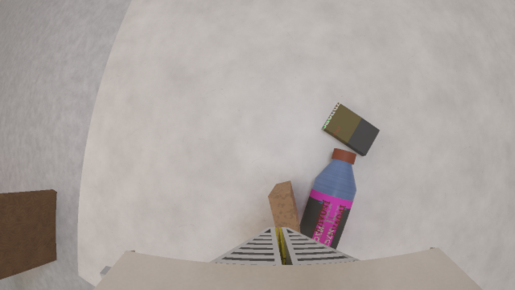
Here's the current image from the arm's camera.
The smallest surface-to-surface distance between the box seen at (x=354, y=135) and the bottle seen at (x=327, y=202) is 0.8 centimeters.
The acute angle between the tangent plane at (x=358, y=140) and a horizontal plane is 0°.
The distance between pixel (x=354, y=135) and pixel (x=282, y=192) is 14.4 centimeters.
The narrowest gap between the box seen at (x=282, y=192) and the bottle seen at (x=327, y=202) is 0.5 centimeters.
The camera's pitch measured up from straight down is 9°.
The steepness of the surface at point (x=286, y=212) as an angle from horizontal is 0°.
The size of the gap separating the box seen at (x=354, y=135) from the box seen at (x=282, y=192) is 8.1 centimeters.
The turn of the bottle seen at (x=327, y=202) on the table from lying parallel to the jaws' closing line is 74°.
